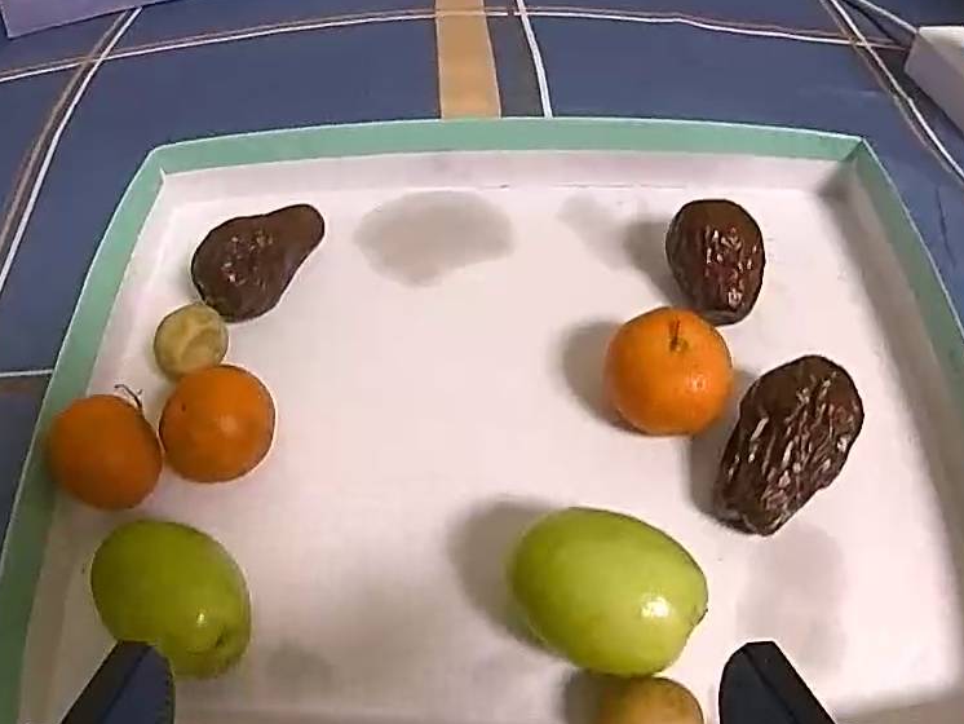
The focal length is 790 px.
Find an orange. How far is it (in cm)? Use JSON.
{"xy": [671, 363], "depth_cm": 21.9}
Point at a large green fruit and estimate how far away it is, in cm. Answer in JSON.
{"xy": [606, 586], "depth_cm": 18.2}
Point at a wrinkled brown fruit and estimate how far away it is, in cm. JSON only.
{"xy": [800, 416], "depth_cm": 20.7}
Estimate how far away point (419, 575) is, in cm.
22.2
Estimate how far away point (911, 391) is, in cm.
24.4
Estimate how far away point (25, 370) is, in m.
0.28
